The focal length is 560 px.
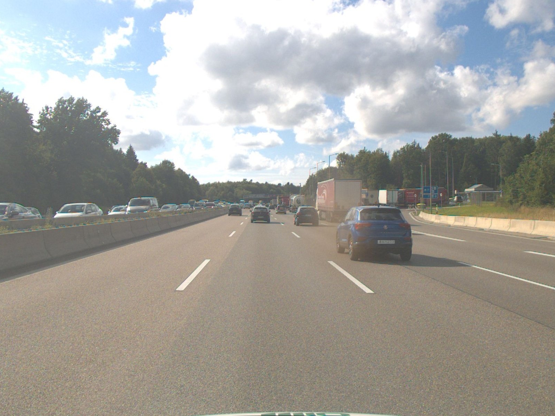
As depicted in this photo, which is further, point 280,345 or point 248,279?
point 248,279

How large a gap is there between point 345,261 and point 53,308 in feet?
30.2

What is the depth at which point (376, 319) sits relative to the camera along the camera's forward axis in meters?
7.69

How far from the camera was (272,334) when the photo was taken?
672cm

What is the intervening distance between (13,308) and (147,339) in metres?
3.04

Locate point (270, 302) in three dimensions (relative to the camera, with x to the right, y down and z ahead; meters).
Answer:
(-0.11, 1.44, 8.93)

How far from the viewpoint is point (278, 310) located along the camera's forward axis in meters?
8.28

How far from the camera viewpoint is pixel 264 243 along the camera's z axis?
22963 mm

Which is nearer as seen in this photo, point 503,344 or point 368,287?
point 503,344

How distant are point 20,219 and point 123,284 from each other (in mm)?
7795

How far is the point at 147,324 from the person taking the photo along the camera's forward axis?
23.7 ft

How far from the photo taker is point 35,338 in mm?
6370

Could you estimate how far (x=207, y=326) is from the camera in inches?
283

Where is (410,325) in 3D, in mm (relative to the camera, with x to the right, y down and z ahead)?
(1754, 1473, 7375)

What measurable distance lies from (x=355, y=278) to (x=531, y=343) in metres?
5.76

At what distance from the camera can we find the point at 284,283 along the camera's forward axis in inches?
435

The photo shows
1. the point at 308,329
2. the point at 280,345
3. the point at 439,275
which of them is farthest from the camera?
the point at 439,275

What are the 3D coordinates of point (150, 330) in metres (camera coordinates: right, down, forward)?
(-1.58, 1.45, 6.96)

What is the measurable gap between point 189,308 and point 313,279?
3.94 metres

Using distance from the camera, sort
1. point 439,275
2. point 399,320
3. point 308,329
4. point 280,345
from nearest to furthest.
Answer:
point 280,345 < point 308,329 < point 399,320 < point 439,275

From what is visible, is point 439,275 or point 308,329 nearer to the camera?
point 308,329

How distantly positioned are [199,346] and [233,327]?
1031 mm

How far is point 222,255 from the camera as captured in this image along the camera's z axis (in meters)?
17.3
